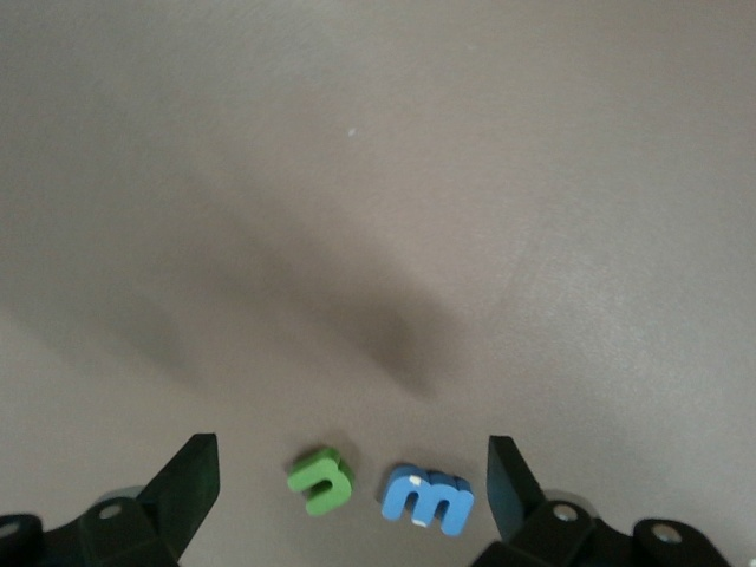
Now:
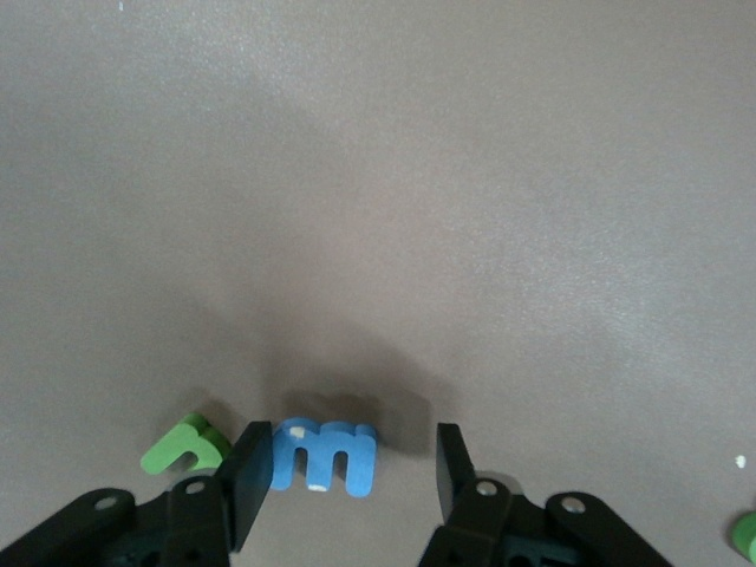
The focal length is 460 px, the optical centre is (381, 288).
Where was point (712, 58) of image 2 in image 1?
out of view
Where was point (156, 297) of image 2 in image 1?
[323, 353]
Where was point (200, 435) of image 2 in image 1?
[338, 468]
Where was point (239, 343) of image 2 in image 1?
[382, 400]
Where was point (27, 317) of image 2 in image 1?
[214, 350]
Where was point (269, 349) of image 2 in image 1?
[406, 409]
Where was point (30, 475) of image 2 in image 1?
hidden
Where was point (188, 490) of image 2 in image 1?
on the gripper
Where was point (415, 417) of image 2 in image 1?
hidden
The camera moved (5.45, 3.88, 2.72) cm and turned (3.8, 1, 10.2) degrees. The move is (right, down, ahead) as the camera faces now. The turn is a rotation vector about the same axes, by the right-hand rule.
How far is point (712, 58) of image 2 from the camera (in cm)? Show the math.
In image 1: out of view, so can't triangulate
Estimated depth ≈ 14.3 cm
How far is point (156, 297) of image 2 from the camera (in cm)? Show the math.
In image 1: (323, 353)
Lens distortion: small
With the camera's turn undone = (323, 353) rotated by (-3.8, -1, -10.2) degrees = (329, 395)
Disparity in x = 329 − 156 = 173 px
Pixels from centre = 329 − 381 = -52 px
Depth = (focal length × move right − pixels from centre × move ahead) ÷ disparity = (460 × 5.45 − (-52) × 2.72) ÷ 173 = (2507 − (-141.44)) ÷ 173 = 2648.44 ÷ 173 = 15.3 cm
